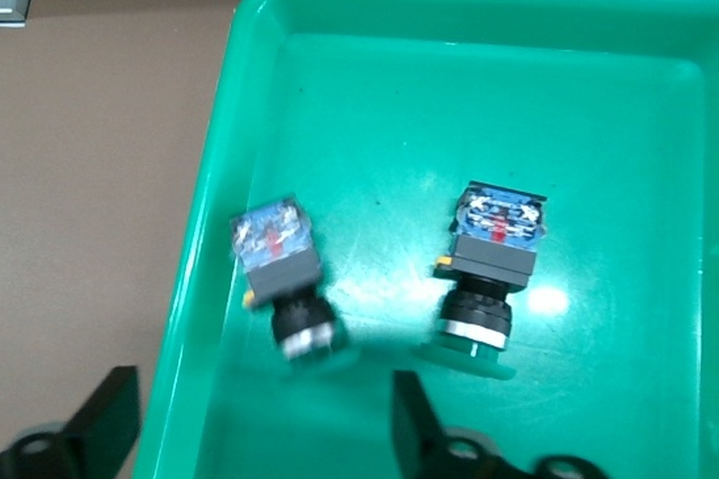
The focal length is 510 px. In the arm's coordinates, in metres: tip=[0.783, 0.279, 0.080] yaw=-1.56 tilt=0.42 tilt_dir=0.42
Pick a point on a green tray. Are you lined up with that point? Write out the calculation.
Green tray: at (373, 93)
Where the gripper would land: (309, 373)
Gap right in the image ~ 0.038 m
Gap up in the image ~ 0.142 m
Image right, in the arm's axes = (cos(yaw), sin(yaw)) = (cos(-1.56), sin(-1.56)) = (0.011, -1.000)
Image up, in the arm's axes = (-sin(yaw), cos(yaw)) = (1.000, 0.011)
Move = gap right * image right + gap up * image up = 0.038 * (0.011, -1.000) + 0.142 * (1.000, 0.011) = (0.142, -0.036) m
Goal = tip + move = (0.783, 0.279) + (0.142, -0.036) = (0.925, 0.243) m
Distance to move = sqrt(0.142**2 + (-0.036)**2) = 0.146 m
Lined up (within 0.02 m)? 0.146 >= 0.02, so no
